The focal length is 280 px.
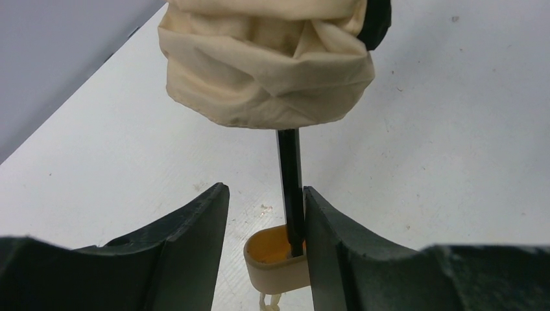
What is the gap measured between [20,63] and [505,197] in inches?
26.24

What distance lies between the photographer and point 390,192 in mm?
374

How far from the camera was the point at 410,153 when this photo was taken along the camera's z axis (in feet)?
1.26

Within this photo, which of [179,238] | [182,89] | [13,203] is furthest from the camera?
[13,203]

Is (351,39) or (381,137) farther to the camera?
(381,137)

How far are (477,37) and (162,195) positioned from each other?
0.52m

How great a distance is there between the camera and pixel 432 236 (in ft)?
1.18

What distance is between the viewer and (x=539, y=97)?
38.7 centimetres

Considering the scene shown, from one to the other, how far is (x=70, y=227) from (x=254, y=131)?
29.5 cm

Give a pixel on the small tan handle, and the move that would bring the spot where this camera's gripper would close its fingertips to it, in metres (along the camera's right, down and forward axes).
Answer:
(275, 262), offset (0.006, 0.034, -0.011)

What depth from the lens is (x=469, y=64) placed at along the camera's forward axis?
405 millimetres

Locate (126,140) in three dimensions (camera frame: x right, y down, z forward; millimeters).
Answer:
(-221, -28, 418)

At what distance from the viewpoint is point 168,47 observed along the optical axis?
0.349 ft

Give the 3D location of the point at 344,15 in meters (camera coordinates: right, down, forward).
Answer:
(0.023, -0.046, 0.089)

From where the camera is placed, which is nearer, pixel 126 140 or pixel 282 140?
pixel 282 140

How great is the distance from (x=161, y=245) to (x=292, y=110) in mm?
60

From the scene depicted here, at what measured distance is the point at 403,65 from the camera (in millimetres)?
412

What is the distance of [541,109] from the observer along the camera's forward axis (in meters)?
0.38
